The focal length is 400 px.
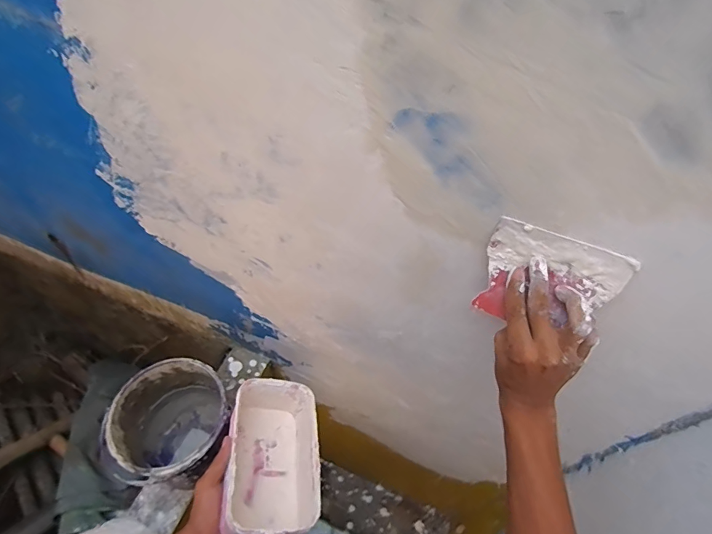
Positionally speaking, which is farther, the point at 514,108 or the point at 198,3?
the point at 198,3

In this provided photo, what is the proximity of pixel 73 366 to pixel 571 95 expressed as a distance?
5.333 feet

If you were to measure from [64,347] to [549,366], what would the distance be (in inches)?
59.73

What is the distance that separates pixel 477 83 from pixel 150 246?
2.135 feet

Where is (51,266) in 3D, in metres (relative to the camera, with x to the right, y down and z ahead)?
(-0.759, -0.002, 1.008)

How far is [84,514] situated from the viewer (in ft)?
3.01

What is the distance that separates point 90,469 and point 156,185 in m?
0.80

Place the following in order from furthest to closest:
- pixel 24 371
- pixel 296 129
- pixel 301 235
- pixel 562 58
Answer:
1. pixel 24 371
2. pixel 301 235
3. pixel 296 129
4. pixel 562 58

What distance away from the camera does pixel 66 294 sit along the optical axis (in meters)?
1.21

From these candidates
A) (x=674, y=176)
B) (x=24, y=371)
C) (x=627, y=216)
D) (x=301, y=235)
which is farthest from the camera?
(x=24, y=371)

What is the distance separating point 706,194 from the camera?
0.975ft

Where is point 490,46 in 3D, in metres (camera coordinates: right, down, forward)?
(0.094, -0.154, 0.282)

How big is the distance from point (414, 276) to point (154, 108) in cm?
36.7

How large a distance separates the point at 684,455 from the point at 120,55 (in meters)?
0.81

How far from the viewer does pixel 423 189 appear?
397 mm

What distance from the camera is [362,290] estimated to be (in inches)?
23.10

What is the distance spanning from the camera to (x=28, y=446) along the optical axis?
112.9cm

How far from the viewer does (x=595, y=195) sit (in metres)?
0.33

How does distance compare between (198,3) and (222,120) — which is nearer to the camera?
(198,3)

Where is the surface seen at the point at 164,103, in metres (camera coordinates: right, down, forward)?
(-0.218, -0.186, 0.460)

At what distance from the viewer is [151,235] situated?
27.54 inches

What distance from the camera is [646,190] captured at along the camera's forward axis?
0.31 meters

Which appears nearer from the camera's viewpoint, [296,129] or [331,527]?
[296,129]
